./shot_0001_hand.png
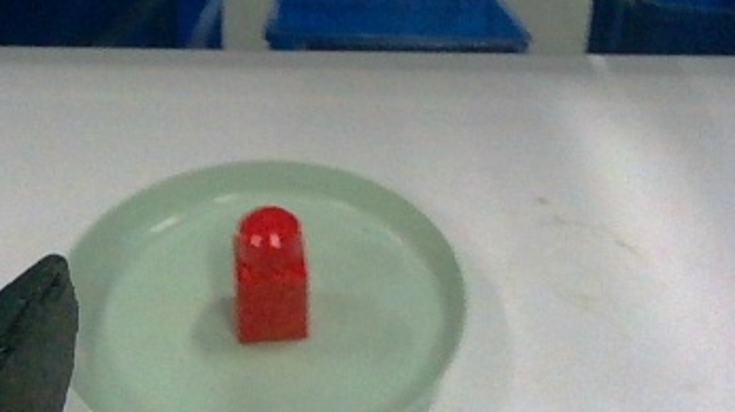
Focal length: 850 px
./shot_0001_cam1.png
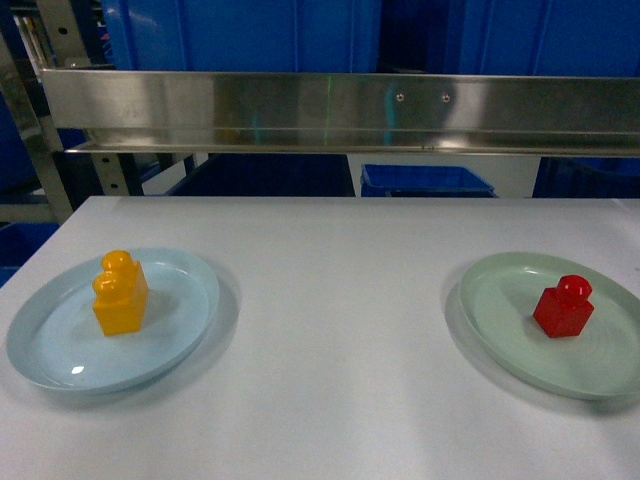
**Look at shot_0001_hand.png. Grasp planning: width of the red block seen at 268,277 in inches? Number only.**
1.2

